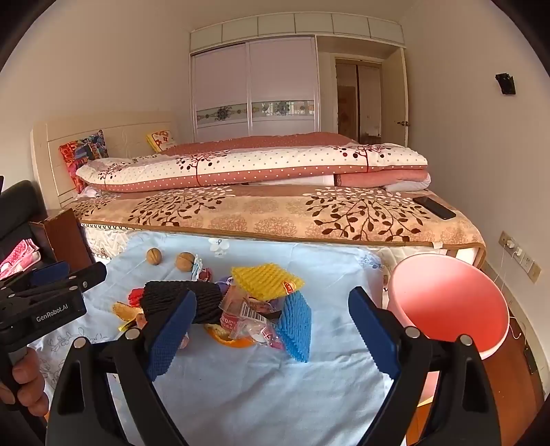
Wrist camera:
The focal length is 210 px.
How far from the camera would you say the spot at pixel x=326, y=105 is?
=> 253.6 centimeters.
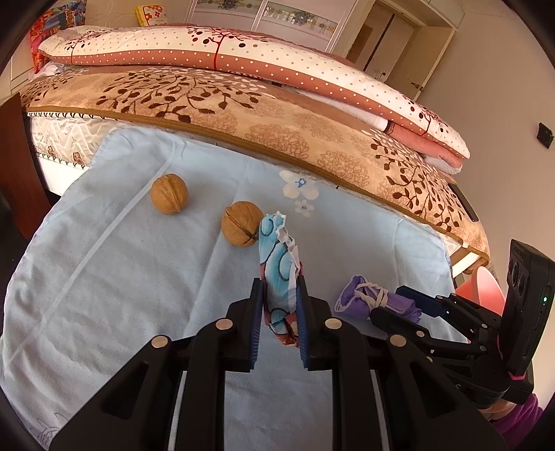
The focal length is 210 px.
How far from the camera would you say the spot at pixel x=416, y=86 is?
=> 171.6 centimeters.
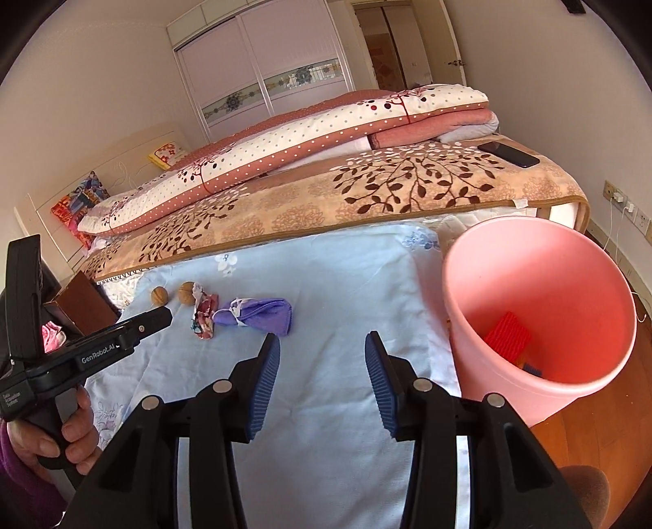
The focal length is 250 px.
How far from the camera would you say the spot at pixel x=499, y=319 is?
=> 30.7 centimeters.
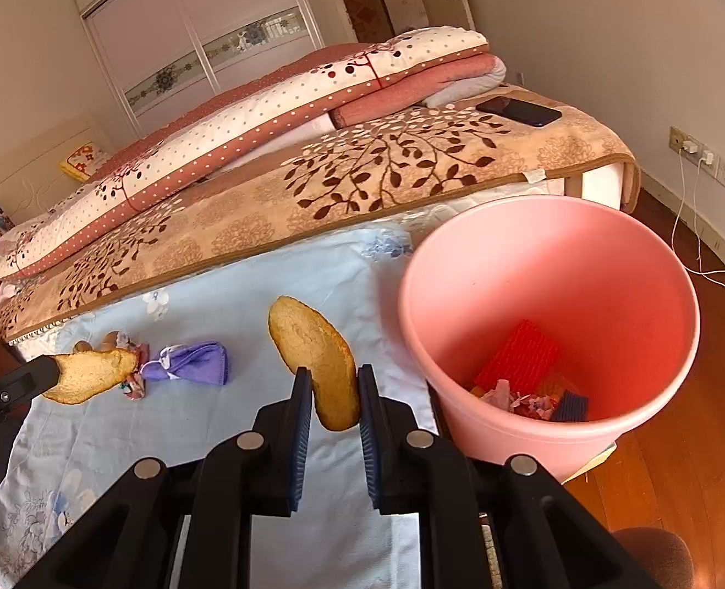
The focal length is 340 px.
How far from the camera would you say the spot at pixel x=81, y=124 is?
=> 149.1 centimeters.
